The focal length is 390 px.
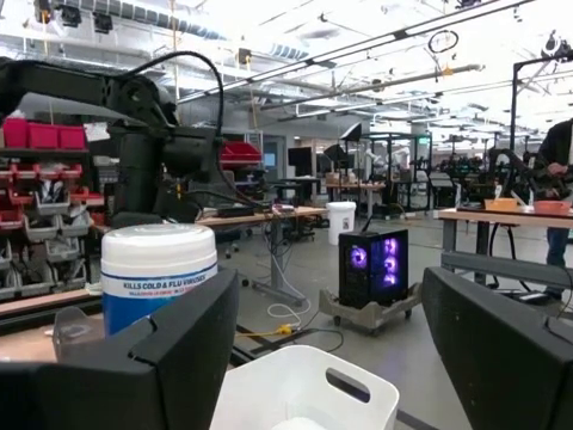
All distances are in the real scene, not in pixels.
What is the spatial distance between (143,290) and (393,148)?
199.38 inches

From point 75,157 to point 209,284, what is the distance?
261.4 cm

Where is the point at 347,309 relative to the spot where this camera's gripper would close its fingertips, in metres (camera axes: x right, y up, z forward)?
(0.346, -0.533, 2.132)

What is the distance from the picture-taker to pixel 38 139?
2236 millimetres

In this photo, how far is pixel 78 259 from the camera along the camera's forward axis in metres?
2.304

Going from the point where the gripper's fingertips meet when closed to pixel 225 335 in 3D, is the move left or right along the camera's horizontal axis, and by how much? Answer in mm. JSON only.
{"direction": "left", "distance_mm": 26}

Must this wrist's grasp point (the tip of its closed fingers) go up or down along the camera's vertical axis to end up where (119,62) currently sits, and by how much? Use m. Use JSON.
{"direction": "up", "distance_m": 1.731}

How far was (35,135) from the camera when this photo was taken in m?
2.225

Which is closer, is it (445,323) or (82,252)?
(445,323)

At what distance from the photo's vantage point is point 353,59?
16.528ft

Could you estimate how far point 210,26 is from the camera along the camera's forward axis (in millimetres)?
3900

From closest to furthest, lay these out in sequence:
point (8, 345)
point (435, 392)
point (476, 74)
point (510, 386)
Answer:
point (510, 386), point (8, 345), point (435, 392), point (476, 74)

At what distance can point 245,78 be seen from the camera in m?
5.016

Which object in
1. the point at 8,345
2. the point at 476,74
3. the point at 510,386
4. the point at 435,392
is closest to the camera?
the point at 510,386

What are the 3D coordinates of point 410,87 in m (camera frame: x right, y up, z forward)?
(1.661, 1.708, 5.161)

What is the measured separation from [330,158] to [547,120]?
2359 mm

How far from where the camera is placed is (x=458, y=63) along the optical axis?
482.3 cm

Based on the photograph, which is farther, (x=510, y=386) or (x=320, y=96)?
(x=320, y=96)

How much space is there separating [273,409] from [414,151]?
16.166 feet

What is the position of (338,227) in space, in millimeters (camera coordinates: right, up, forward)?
(462, -112, 3435)

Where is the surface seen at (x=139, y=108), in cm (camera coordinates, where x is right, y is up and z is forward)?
(-19.2, 13.9, 50.5)

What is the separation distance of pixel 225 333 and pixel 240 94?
5.336 metres

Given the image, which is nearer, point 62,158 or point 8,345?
point 8,345

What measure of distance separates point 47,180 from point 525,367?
2571 mm

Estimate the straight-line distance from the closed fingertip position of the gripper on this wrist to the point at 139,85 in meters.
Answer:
0.484

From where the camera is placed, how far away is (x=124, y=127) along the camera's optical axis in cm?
51.4

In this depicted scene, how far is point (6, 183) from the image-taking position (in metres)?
2.079
